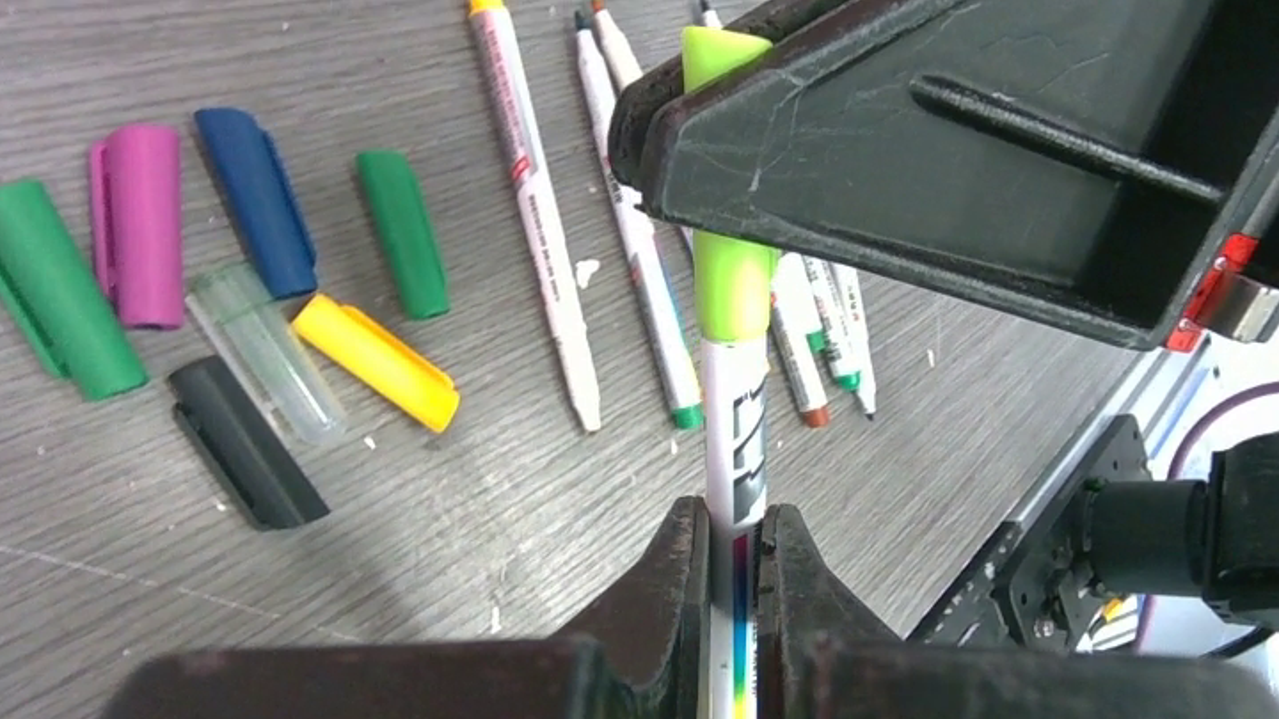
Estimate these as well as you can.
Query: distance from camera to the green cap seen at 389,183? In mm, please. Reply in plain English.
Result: From where the picture was taken, the green cap seen at 389,183 is about 188 mm away.
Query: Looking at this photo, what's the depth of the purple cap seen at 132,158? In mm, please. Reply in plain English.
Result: From where the picture was taken, the purple cap seen at 132,158 is about 154 mm away.
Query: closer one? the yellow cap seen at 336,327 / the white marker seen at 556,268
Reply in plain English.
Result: Weighing the yellow cap seen at 336,327 against the white marker seen at 556,268 for camera distance, the nearer is the yellow cap.
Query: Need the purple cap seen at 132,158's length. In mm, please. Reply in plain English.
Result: Physically, the purple cap seen at 132,158 is about 41 mm in length.
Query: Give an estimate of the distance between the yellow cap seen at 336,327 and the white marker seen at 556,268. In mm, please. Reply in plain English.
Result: A string stretched from the yellow cap seen at 336,327 to the white marker seen at 556,268 would measure 63 mm.
